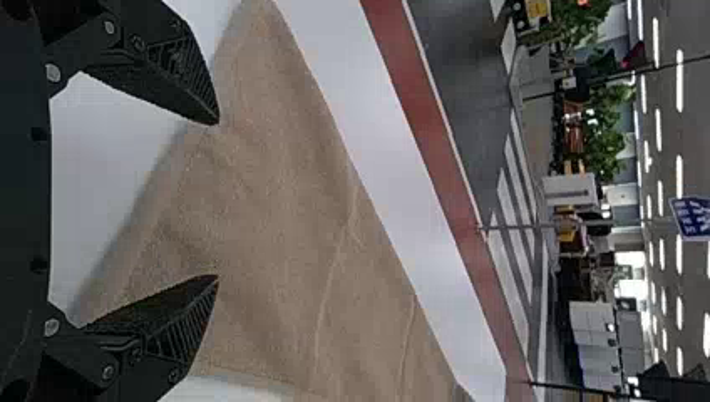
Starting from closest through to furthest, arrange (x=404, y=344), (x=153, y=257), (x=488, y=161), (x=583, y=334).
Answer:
(x=153, y=257)
(x=404, y=344)
(x=488, y=161)
(x=583, y=334)

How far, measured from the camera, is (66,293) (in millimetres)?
199

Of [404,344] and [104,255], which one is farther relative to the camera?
[404,344]

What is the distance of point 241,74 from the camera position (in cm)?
31.9

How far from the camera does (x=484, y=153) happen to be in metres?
4.232

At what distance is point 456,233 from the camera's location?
3.095 metres

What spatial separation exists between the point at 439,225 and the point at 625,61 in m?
6.613

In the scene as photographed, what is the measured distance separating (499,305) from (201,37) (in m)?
4.296

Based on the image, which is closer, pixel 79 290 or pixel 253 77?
pixel 79 290

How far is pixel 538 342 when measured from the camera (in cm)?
563.0

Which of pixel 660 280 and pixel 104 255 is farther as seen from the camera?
pixel 660 280

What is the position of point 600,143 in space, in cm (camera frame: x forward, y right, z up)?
(979.9, 668.2, 153.3)

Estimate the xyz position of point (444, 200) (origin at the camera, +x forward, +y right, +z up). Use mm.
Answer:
(2932, 722, -6)

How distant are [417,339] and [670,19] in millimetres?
9710

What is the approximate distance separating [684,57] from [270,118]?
9.123 meters

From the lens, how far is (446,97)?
3.301 metres

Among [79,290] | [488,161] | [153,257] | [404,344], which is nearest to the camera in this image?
[79,290]

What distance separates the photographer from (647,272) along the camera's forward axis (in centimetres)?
906.3

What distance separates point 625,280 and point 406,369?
1122.2 centimetres

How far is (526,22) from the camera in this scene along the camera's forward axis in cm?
746.1

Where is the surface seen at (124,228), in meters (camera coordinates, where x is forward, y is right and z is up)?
(0.227, -0.145, -0.018)

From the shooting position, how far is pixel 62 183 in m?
0.204

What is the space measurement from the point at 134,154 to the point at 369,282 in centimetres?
28.1
